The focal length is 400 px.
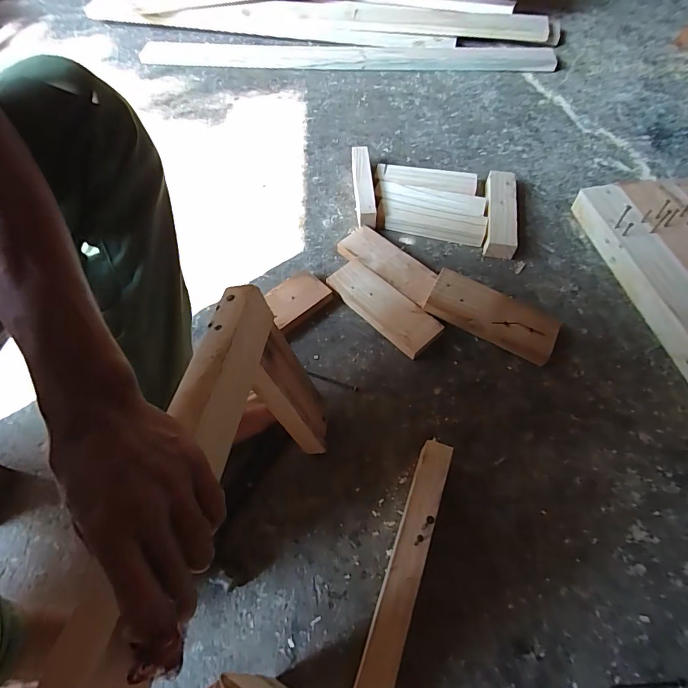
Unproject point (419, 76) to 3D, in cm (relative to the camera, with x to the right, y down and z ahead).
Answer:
(20.5, -72.7, 109.0)

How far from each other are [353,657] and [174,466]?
1.142ft

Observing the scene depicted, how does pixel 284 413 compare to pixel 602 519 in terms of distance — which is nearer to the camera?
pixel 284 413

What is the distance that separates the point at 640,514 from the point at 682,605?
9.8 cm

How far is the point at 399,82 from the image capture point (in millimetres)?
1076

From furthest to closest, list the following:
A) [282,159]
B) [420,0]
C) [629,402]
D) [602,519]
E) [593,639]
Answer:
[420,0]
[282,159]
[629,402]
[602,519]
[593,639]

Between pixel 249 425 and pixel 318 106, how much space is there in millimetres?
859

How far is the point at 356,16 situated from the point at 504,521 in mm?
1371

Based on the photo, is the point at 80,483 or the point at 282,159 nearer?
the point at 80,483

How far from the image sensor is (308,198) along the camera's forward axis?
830 millimetres

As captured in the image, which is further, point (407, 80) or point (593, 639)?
point (407, 80)

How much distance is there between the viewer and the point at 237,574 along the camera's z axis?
18.84 inches

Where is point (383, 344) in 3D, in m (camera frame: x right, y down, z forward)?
(0.063, 0.000, 0.642)

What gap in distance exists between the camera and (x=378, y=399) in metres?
0.59

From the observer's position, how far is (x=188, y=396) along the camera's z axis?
0.32 metres

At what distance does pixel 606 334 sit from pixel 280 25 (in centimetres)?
124.5

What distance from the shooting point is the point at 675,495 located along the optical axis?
1.719 feet

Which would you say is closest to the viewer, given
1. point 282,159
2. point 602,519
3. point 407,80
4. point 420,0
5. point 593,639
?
point 593,639

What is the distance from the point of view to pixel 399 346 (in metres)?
0.62

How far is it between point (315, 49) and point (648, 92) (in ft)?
2.95

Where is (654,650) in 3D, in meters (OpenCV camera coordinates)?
(0.341, 0.337, 0.442)

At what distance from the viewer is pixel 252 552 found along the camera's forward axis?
49.0 cm

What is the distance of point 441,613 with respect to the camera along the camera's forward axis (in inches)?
17.93
